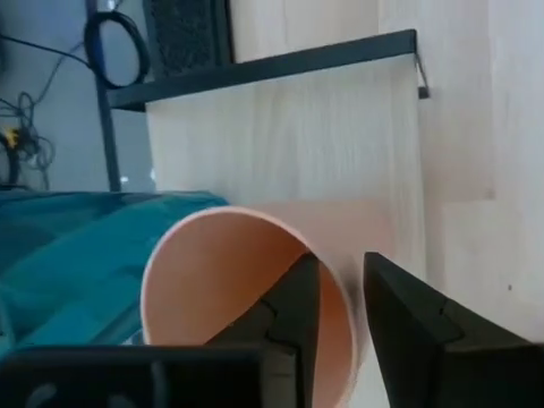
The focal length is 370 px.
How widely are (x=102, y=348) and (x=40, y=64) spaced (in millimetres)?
2156

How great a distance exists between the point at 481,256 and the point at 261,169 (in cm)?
22.5

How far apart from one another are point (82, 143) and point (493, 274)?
1.804 metres

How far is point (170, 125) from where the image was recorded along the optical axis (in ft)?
0.904

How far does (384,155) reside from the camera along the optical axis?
0.211 meters

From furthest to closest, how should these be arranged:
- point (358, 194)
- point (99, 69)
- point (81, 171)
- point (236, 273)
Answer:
point (81, 171), point (99, 69), point (358, 194), point (236, 273)

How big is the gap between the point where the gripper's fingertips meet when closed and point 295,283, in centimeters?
3.0

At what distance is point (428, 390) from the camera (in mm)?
59

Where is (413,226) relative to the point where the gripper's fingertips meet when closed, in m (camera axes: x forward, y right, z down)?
(0.100, 0.062, -0.007)

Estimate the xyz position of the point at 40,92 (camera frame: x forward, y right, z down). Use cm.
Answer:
(182.6, -107.8, -52.3)

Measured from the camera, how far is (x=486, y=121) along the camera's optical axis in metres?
0.307

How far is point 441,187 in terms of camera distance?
1.084 feet

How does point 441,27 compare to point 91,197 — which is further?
point 441,27

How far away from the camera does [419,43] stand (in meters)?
0.326

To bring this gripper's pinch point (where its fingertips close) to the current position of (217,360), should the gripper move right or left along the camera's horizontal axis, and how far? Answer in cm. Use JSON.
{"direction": "left", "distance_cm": 2.6}

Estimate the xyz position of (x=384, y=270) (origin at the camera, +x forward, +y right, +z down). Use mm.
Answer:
(88, 28, 16)

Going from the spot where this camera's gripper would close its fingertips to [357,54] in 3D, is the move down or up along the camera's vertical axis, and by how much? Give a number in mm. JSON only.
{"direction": "up", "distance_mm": 96}

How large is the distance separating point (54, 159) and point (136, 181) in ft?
1.725

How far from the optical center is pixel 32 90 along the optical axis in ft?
6.065

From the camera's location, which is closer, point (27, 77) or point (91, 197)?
point (91, 197)

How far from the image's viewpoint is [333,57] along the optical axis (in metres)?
0.189

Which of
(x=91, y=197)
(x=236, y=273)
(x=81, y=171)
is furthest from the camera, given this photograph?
(x=81, y=171)

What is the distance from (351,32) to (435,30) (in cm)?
7.8

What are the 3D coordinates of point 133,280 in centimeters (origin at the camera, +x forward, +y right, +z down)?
(17.6, -6.3, 3.5)

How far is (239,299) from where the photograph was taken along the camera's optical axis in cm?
15.0

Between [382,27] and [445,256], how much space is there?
226 mm

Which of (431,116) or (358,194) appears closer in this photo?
(358,194)
